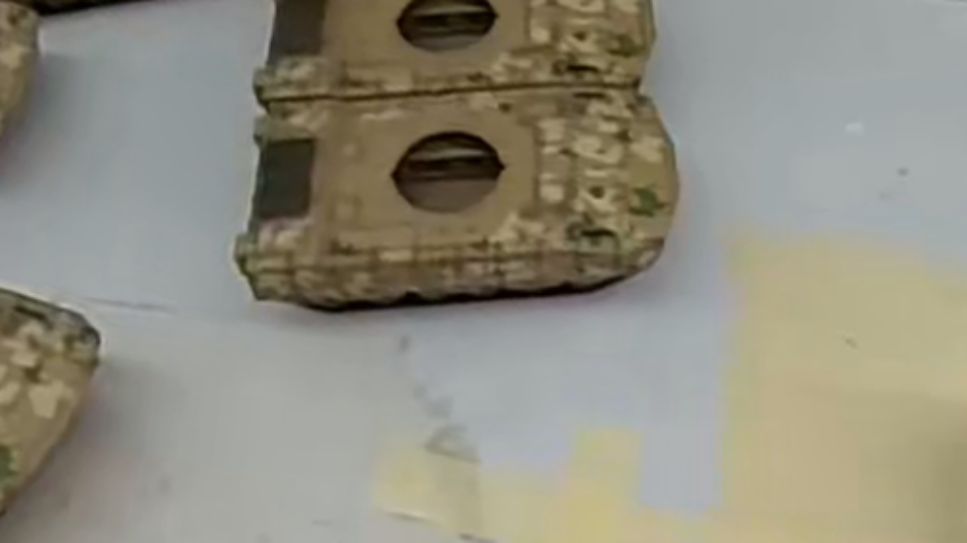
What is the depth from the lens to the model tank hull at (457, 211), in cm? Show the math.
Edge pixels: (249, 208), (679, 185)
Actual size across the view ≈ 10.2 cm
Size in pixels = √((679 - 249)² + (208 - 185)²) = 431 px
Focal length ≈ 1370 px
Depth = focal length × actual size / size in pixels = 1370 × 10.2 / 431 = 32.4 cm
